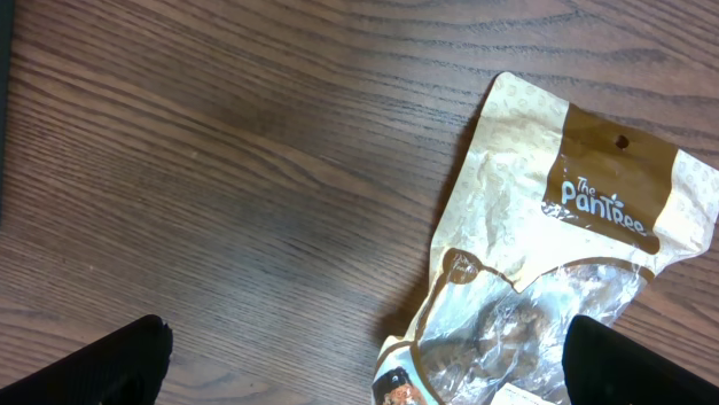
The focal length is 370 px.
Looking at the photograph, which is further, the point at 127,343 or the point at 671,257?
the point at 671,257

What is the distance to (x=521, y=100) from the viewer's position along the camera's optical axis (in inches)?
7.76

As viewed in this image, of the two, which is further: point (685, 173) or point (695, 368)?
point (695, 368)

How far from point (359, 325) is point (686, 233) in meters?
0.196

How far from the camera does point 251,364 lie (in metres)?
0.250

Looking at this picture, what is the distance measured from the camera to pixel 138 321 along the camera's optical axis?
8.5 centimetres

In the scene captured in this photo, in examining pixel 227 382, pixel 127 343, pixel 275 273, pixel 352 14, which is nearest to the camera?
pixel 127 343

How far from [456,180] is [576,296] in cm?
9.4

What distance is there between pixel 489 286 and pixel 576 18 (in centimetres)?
14.8

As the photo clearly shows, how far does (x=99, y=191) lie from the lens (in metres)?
0.217

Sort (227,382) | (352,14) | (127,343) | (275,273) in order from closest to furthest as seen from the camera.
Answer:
(127,343) < (352,14) < (275,273) < (227,382)

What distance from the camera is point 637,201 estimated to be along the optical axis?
0.198 m

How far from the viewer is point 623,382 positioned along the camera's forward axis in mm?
70

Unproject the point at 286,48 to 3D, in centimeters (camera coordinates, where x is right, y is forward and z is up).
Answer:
(-3.8, 19.4, 8.0)

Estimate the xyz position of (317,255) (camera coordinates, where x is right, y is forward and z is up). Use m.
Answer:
(-0.026, 0.227, -0.032)

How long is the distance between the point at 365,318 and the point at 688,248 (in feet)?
0.623

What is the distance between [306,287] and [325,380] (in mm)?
72

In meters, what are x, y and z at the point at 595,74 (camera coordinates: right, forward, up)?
(0.126, 0.197, 0.069)

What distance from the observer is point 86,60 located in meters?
0.197

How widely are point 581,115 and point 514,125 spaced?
0.042 m

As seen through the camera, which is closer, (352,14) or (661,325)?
(352,14)

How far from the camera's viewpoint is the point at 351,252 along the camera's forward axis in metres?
0.227

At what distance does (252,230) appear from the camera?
223 mm
